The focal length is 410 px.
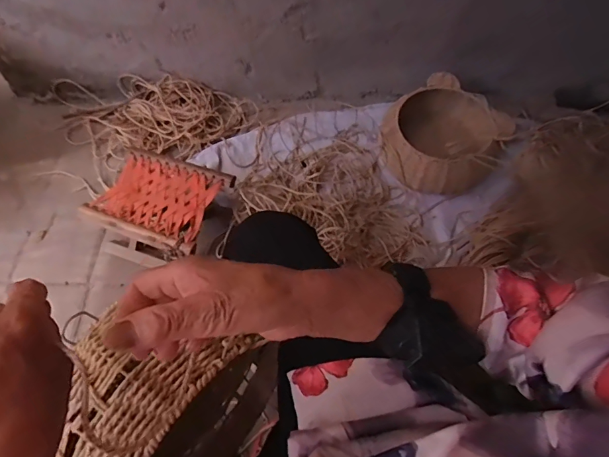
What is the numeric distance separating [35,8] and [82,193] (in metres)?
0.506

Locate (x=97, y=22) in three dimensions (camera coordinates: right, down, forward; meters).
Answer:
(-0.582, -0.578, 1.127)

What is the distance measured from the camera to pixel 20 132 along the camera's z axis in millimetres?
1363

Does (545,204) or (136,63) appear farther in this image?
(136,63)

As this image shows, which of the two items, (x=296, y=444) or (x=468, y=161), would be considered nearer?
(x=296, y=444)

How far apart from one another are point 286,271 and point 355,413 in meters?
0.225

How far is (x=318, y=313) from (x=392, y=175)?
0.999m

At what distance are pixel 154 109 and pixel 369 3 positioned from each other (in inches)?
28.35

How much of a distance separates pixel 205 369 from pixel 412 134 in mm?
1157

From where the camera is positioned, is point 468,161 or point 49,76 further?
point 49,76

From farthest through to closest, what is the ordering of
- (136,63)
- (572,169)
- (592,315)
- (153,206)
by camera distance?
(136,63) > (572,169) > (153,206) > (592,315)

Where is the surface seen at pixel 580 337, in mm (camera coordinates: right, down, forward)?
(181, 72, 275)

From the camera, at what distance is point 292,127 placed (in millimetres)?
1284

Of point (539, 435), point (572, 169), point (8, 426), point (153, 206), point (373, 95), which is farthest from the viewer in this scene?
point (373, 95)

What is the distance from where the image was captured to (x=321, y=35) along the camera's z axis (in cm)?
117.1

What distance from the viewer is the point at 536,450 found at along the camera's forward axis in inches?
9.80

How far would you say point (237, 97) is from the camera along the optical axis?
4.419ft

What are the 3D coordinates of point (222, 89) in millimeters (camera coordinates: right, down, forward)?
(-269, -451, 1319)

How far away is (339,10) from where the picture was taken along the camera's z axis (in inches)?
43.47

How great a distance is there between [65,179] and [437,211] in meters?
1.095

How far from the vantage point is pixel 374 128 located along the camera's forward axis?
124.2cm

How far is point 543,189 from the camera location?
107.6 cm

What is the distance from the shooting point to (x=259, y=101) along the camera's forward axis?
4.447 ft
